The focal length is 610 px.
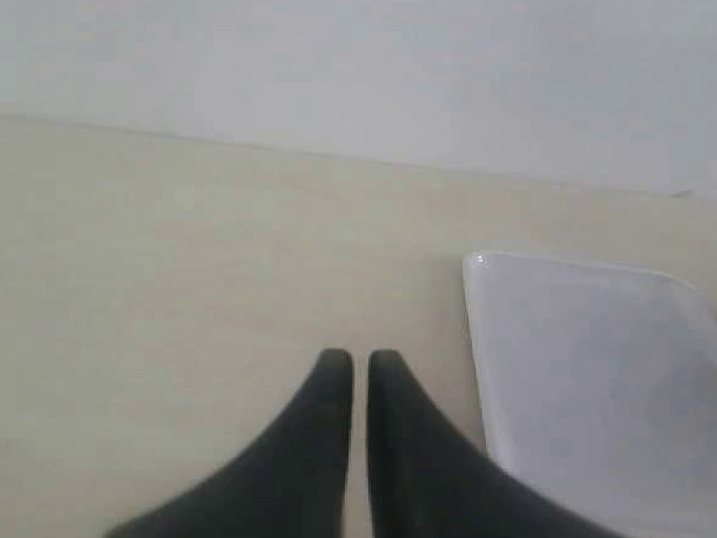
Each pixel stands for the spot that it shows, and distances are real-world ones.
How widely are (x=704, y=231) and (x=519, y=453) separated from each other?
1.174ft

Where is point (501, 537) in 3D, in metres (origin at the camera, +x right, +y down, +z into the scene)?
(0.015, 0.028, 0.064)

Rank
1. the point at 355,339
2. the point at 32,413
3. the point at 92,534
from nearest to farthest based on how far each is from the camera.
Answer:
the point at 92,534 → the point at 32,413 → the point at 355,339

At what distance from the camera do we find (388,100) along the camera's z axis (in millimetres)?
625

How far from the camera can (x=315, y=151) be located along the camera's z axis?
2.165 ft

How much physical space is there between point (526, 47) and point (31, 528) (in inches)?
21.95

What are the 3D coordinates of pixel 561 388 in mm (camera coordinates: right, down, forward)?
(134, 79, 402)

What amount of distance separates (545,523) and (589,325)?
42.0 cm

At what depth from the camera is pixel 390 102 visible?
0.626 m

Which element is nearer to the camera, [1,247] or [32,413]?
[32,413]

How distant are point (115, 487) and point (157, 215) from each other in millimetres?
274

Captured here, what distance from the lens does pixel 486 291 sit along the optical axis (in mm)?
488

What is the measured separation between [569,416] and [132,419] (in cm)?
26.1

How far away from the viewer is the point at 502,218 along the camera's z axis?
1.915ft

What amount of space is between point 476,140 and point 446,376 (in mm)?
333

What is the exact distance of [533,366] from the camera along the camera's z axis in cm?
41.7

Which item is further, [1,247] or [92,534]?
[1,247]

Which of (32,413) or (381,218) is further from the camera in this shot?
(381,218)

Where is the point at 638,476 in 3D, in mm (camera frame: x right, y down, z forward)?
(158, 117, 347)

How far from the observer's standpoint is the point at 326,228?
54.4cm

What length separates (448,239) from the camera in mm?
543

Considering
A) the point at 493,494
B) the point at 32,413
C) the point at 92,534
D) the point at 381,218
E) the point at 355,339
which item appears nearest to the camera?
the point at 493,494

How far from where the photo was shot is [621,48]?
0.596 meters
